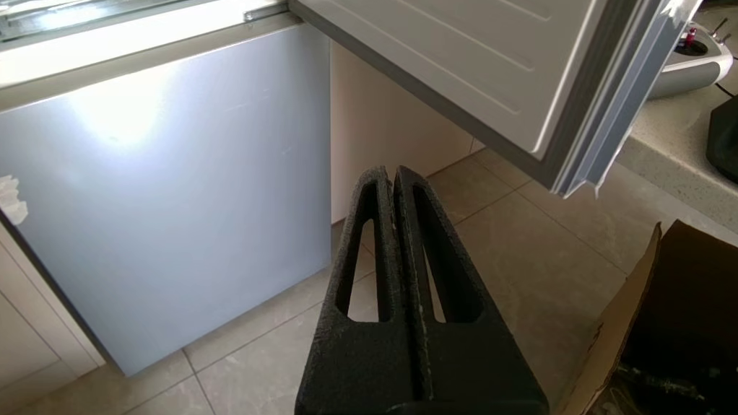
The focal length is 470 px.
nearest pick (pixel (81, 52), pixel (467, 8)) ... pixel (467, 8)
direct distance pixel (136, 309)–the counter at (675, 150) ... 39.7 inches
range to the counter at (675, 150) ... 20.5 inches
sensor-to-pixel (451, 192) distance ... 65.1 inches
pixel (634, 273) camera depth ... 45.3 inches
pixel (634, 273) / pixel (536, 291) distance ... 11.7 inches
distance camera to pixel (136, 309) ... 39.6 inches
